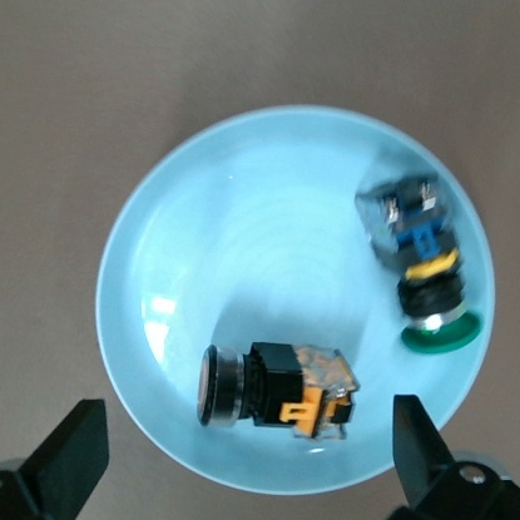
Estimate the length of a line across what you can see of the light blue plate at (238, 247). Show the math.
Physical size ~ 18.4 cm
Edge pixels: (140, 426), (448, 172)
Apparent size = sqrt((448 - 140)**2 + (426 - 172)**2) = 399 px
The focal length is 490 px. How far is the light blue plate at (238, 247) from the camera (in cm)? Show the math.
Depth = focal length * physical size / apparent size = 490 * 18.4 / 399 = 22.6 cm
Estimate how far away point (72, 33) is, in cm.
21.7
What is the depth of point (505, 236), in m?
0.248
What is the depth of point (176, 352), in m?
0.239
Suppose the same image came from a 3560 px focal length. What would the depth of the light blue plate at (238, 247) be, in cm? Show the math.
Depth = focal length * physical size / apparent size = 3560 * 18.4 / 399 = 164.2 cm
